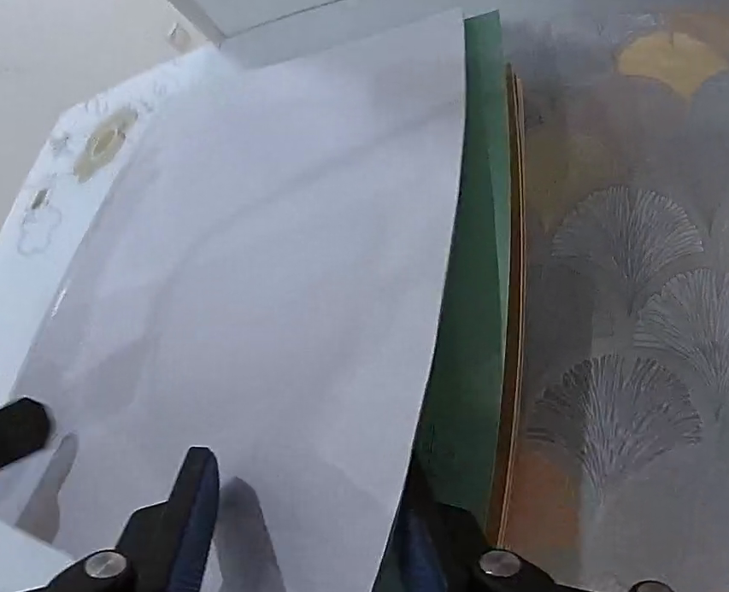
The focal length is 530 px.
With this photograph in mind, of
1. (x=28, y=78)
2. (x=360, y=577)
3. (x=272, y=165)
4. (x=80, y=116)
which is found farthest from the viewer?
(x=28, y=78)

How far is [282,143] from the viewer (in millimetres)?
193

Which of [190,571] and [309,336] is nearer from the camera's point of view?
[190,571]

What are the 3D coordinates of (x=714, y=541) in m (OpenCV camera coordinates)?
(0.105, 0.068, 0.116)

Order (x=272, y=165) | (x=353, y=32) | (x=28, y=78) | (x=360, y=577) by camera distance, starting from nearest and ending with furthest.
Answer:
(x=360, y=577) < (x=272, y=165) < (x=353, y=32) < (x=28, y=78)

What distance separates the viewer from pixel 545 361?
16.6 centimetres

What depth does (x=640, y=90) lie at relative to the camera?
19.9 centimetres

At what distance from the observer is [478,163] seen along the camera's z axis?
16.3 centimetres

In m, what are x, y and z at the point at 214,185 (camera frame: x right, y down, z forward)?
(-0.057, -0.043, 0.195)

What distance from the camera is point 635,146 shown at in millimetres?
188

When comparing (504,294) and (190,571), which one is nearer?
(190,571)

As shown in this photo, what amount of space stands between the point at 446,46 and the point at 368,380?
0.137 m

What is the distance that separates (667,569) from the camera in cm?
11.9

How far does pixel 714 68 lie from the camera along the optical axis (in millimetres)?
185

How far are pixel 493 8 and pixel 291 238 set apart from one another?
0.205 metres

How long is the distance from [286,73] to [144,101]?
0.279 metres

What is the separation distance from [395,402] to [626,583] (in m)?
0.090

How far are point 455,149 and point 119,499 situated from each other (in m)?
0.152

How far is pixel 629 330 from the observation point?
0.519 feet

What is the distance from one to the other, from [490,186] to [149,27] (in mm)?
1814

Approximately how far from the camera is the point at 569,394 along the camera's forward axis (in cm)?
15.8

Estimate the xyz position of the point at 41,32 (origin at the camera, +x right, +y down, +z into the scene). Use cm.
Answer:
(-91.9, -81.0, 120.0)

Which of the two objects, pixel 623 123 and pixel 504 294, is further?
pixel 623 123
